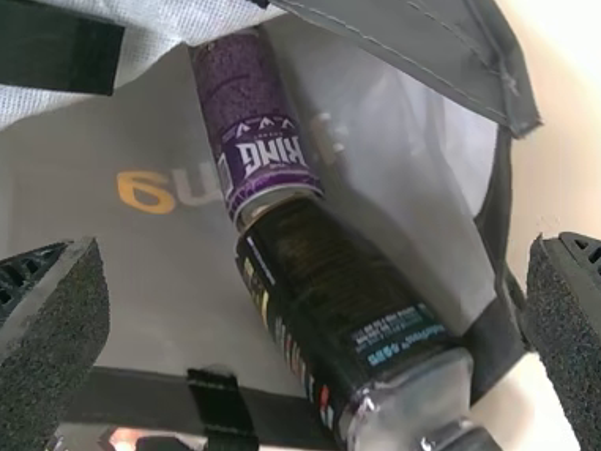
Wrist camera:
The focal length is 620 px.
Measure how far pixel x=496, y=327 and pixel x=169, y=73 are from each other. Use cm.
Roughly 29.0 cm.
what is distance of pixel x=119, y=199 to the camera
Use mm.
Roughly 380 mm.
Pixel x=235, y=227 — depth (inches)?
Roughly 13.5 in.
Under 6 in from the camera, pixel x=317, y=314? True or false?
False.
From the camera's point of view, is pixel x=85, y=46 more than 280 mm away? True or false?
False.
